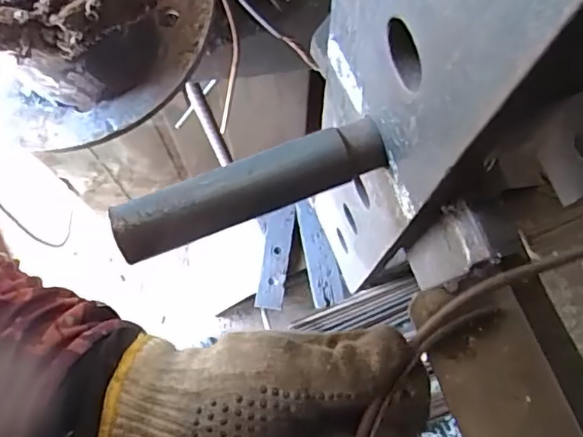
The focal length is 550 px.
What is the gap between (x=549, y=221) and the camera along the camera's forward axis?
2.843ft

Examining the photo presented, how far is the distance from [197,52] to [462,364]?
0.981 ft

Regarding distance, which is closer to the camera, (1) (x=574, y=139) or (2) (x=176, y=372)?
(2) (x=176, y=372)

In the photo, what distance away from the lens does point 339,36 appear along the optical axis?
31.7 cm

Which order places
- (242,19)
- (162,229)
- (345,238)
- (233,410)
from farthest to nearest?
(345,238), (242,19), (162,229), (233,410)

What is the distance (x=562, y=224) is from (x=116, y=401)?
0.807 m

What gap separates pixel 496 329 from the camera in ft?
0.821

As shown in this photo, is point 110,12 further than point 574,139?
No

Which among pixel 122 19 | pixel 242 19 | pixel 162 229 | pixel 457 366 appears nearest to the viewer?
pixel 457 366

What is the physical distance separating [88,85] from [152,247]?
0.486ft

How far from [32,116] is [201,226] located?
194 mm

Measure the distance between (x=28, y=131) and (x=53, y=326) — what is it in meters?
0.206

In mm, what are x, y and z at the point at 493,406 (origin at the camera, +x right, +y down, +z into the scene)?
(89, 83, 241)

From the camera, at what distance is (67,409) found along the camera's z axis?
243 millimetres

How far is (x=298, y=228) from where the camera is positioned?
0.983 metres

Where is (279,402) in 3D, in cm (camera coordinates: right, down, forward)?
(-0.5, 7.4, 22.0)

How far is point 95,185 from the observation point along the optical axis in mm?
1007

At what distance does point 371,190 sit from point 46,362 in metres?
0.230

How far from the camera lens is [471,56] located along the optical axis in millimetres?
176

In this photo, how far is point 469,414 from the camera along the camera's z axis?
0.240 meters

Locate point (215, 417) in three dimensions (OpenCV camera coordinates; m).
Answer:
(-0.030, 0.079, 0.219)

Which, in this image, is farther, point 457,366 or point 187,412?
point 457,366

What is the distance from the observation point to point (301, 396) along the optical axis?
0.222 metres
